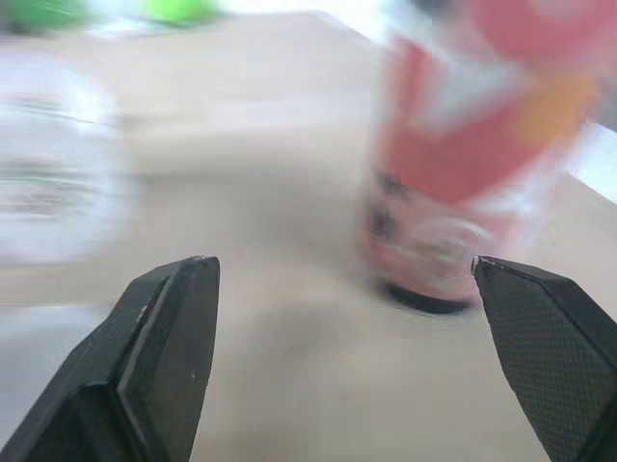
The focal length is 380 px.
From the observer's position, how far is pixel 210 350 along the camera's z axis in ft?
0.29

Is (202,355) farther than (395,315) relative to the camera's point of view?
No

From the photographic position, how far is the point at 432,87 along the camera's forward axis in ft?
0.34

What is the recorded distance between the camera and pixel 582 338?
6.3cm

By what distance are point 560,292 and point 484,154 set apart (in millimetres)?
45

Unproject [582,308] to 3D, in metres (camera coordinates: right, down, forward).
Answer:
(0.050, 0.014, 0.069)

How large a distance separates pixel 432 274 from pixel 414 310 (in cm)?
1.4

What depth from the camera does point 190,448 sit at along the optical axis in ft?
0.23

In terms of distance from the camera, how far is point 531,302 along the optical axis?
0.247ft

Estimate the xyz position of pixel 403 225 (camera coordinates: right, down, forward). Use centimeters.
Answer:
(3.2, -0.2, 13.0)

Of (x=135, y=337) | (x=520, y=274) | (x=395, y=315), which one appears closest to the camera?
(x=135, y=337)

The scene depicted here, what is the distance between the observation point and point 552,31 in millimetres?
84

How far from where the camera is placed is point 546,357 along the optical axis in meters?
0.07

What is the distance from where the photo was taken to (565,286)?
0.243 ft

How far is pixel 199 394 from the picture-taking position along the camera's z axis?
76 mm

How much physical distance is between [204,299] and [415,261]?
0.08 m

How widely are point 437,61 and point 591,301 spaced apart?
0.223 feet

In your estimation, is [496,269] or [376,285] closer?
[496,269]

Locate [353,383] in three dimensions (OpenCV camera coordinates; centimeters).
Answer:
(1.3, 4.4, 10.8)

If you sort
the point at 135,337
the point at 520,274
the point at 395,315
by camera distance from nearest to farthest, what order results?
the point at 135,337, the point at 520,274, the point at 395,315

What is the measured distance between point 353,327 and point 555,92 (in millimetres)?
88

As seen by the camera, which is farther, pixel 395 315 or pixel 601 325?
pixel 395 315

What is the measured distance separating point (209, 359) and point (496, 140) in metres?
0.09
